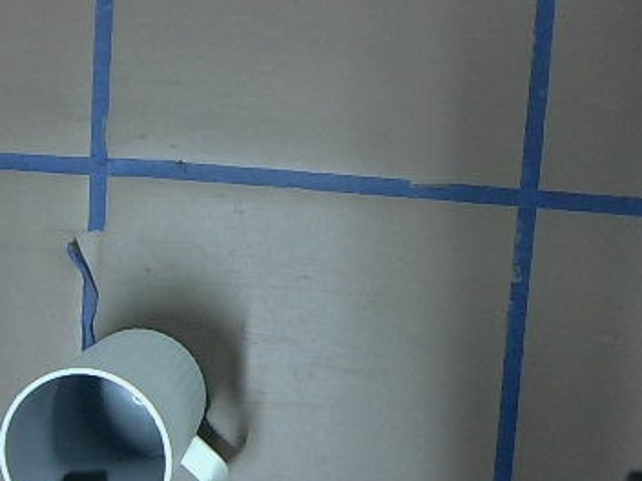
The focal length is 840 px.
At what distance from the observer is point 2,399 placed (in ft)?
1.643

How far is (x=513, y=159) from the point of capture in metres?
0.458

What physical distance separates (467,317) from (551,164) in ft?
0.314

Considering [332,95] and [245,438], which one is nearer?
[332,95]

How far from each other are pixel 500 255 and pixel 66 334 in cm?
25.2

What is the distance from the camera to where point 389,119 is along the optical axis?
0.460 m

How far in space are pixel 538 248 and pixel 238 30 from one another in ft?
0.669

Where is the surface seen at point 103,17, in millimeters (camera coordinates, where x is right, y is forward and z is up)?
(-122, 462, 125)

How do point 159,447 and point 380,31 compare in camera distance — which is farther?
point 159,447

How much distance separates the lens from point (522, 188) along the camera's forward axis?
0.460 m

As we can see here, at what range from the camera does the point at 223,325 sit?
1.589ft

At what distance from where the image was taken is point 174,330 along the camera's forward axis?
0.487 metres

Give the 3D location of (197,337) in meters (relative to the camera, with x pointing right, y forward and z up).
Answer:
(-0.071, 0.487, -0.056)

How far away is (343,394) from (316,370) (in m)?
0.020

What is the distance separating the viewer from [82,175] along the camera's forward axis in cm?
47.6

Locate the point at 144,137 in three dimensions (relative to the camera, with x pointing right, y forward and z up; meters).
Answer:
(-0.099, 0.470, 0.058)

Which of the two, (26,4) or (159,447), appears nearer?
(26,4)

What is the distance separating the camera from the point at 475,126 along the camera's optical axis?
45.7cm

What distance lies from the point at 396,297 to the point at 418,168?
73 mm

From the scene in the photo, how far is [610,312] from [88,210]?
296 millimetres

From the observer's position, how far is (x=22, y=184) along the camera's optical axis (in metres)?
0.479
